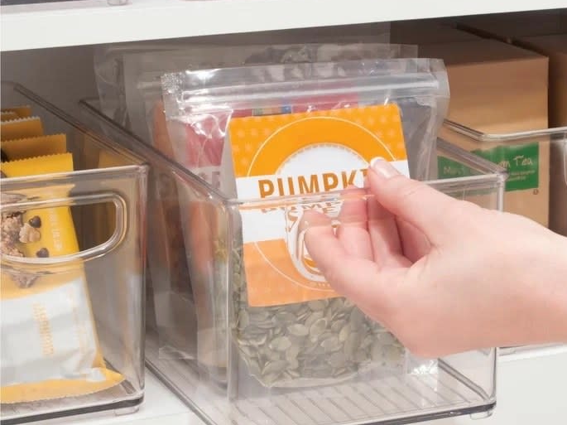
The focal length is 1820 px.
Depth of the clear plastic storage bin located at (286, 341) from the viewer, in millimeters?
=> 1102 millimeters
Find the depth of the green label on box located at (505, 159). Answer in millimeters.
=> 1201 millimeters
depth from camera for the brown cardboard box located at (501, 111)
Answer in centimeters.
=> 125 centimeters
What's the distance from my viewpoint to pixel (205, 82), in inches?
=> 45 inches
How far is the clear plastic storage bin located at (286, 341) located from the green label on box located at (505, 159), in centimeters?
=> 21 centimeters
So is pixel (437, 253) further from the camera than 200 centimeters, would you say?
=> no
